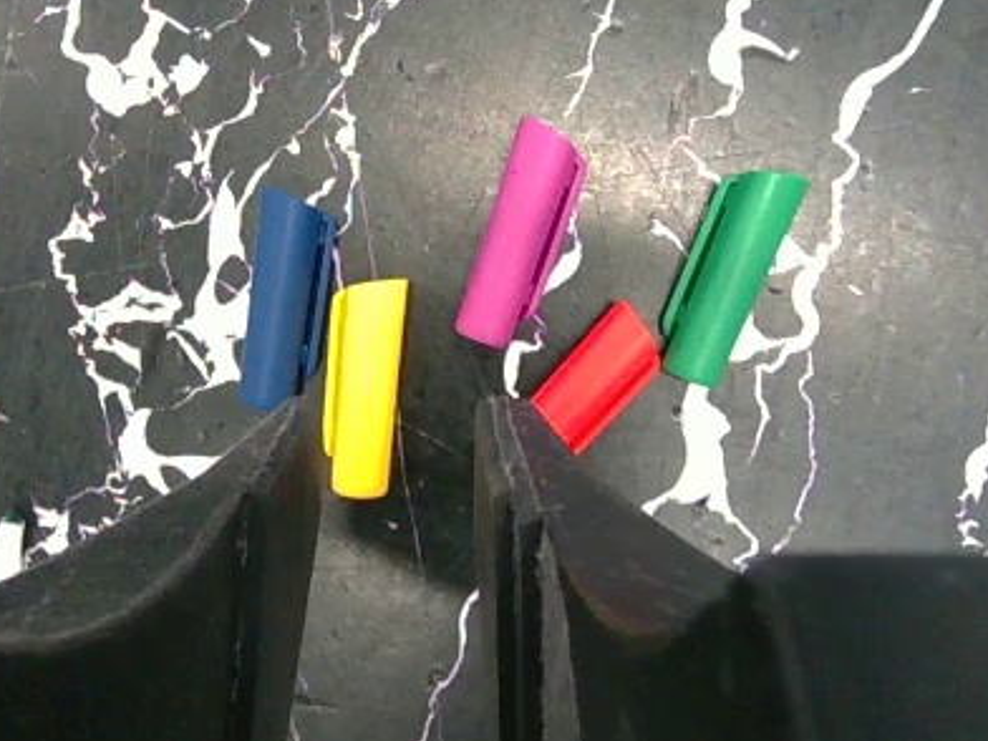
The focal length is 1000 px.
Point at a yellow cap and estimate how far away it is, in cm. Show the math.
Pixel: (366, 379)
Edges: (351, 497), (372, 281)
Size in pixels = √((372 − 351)² + (497 − 281)²) = 217 px
Physical size ≈ 4.1 cm
Distance = focal length × physical size ÷ size in pixels = 1000 × 4.1 ÷ 217 = 18.9 cm
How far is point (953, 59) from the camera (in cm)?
18.3
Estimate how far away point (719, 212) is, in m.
0.185
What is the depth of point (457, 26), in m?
0.191
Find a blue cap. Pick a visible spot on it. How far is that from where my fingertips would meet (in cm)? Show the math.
Where the fingertips would meet: at (396, 416), depth ≈ 14.9 cm
Blue cap: at (291, 298), depth ≈ 18.8 cm
Ahead = object depth − fingertip depth = 18.8 − 14.9 = 3.9 cm
Right of the fingertips ≈ -2.2 cm
Down from the fingertips ≈ -1.8 cm
Total distance = √(ahead² + right² + down²) = √(3.9² + (-2.2)² + (-1.8)²) = 4.8 cm
